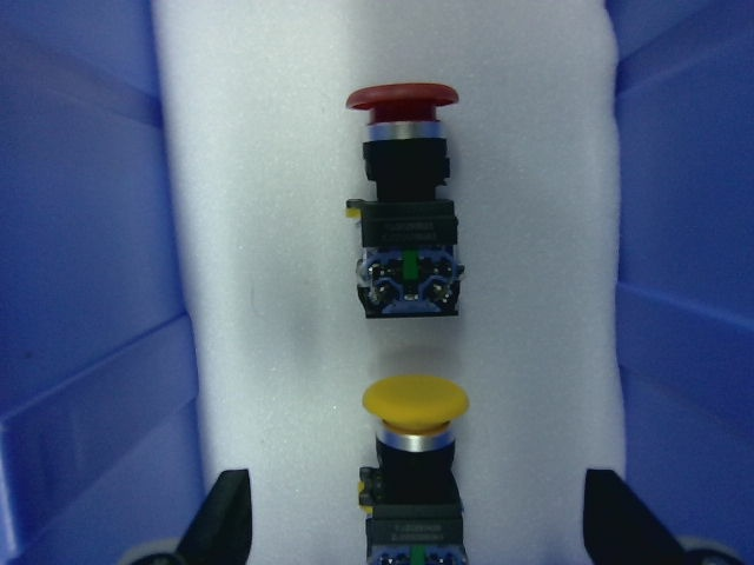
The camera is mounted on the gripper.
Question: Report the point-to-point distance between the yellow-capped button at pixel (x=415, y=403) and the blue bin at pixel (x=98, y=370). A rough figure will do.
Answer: 103 millimetres

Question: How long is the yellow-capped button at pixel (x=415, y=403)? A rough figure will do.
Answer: 39 millimetres

